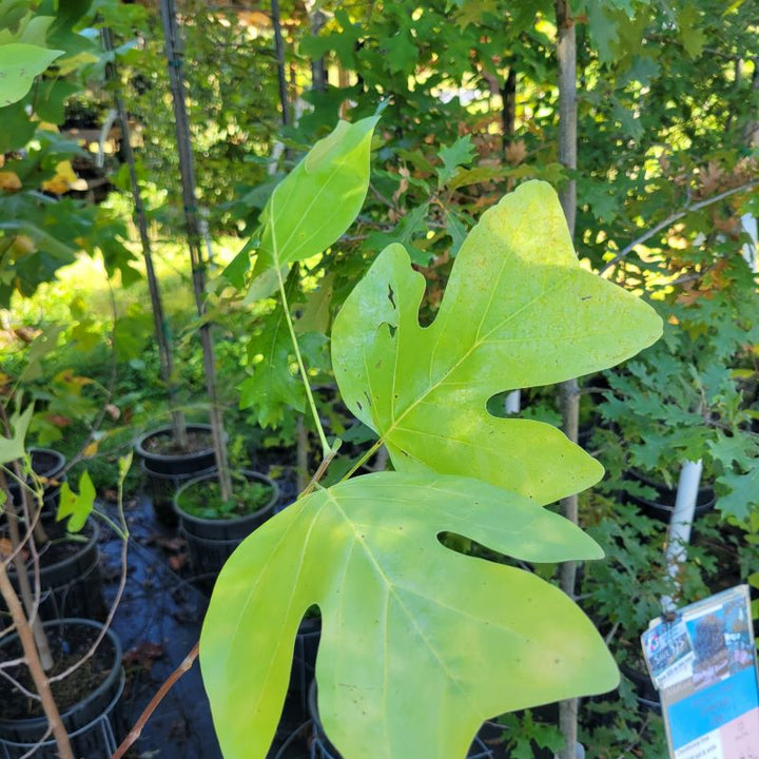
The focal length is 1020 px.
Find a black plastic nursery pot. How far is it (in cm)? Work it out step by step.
Location: (219, 530)
Edges: (190, 558), (271, 479)
Size in pixels = sqrt((271 - 190)^2 + (558 - 479)^2) = 113 px
Real size ≈ 30.1 cm
Distance = focal length * real size / size in pixels = 1020 * 30.1 / 113 = 271.7 cm
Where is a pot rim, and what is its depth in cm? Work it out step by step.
Location: (225, 521)
Edges: (173, 506), (278, 493)
Size in pixels = sqrt((278 - 173)^2 + (506 - 493)^2) = 106 px
Real size ≈ 30.3 cm
Distance = focal length * real size / size in pixels = 1020 * 30.3 / 106 = 291.6 cm
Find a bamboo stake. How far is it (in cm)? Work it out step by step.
Location: (148, 259)
Edges: (103, 28), (182, 449)
Size in pixels = sqrt((182 - 103)^2 + (449 - 28)^2) = 428 px
Real size ≈ 124.9 cm
Distance = focal length * real size / size in pixels = 1020 * 124.9 / 428 = 297.7 cm
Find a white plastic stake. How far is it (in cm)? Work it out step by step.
Location: (682, 521)
Edges: (665, 610), (693, 462)
Size in pixels = sqrt((693 - 665)^2 + (610 - 462)^2) = 151 px
Real size ≈ 29.7 cm
Distance = focal length * real size / size in pixels = 1020 * 29.7 / 151 = 200.6 cm
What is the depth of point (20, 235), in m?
1.948
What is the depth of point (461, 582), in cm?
113.2
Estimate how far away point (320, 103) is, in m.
2.103
